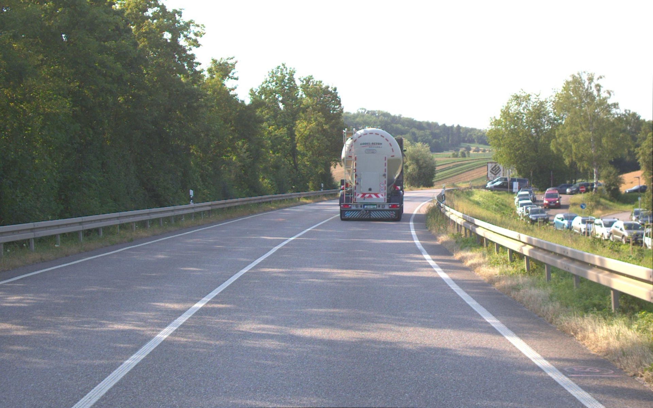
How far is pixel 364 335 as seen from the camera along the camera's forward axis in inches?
474

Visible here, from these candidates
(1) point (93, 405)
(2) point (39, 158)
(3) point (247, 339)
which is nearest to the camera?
(1) point (93, 405)

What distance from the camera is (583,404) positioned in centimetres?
835

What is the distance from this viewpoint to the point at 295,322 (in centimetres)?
1338

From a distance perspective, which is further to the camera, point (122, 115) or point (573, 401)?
point (122, 115)

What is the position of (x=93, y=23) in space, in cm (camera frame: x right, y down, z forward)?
(-666, -504, 3355)

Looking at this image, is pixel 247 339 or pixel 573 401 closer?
pixel 573 401

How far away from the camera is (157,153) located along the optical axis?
48482mm

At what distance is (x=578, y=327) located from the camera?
12.4m

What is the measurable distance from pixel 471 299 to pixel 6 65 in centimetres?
1629

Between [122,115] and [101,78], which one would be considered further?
[122,115]

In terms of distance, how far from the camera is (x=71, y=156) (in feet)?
130

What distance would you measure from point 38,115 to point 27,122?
1.46 m

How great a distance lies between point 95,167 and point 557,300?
93.8 ft

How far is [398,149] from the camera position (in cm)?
4697

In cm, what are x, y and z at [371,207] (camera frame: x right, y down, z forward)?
(189, 32, 4662)

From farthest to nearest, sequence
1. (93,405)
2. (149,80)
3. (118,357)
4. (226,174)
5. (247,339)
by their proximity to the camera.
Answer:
(226,174)
(149,80)
(247,339)
(118,357)
(93,405)

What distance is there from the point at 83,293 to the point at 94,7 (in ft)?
63.7

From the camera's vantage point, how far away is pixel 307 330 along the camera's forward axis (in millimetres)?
12596

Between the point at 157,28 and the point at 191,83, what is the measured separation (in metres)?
2.94

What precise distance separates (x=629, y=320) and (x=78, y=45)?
24785mm

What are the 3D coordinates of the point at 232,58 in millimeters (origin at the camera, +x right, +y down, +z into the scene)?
(-5183, -7971, 66050)

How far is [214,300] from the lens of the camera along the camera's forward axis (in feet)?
50.9
